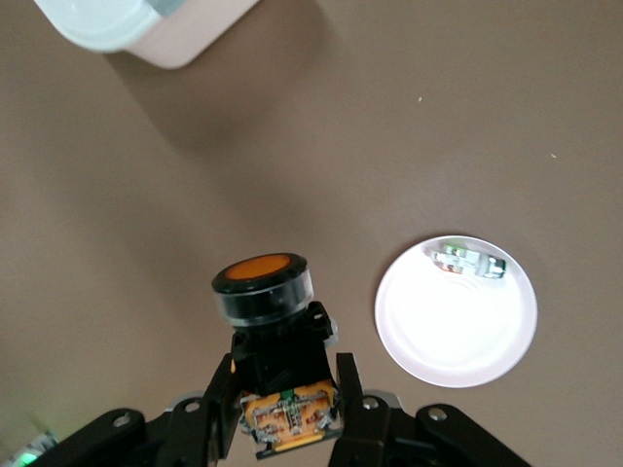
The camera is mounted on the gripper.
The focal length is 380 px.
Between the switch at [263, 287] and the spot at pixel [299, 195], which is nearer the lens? The switch at [263, 287].
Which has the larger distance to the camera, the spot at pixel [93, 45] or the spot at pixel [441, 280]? The spot at pixel [441, 280].
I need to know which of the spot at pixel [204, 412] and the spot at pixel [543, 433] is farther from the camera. The spot at pixel [543, 433].
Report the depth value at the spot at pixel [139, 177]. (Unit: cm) Approximately 51 centimeters.
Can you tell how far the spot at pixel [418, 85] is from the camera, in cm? Approximately 45 centimeters.
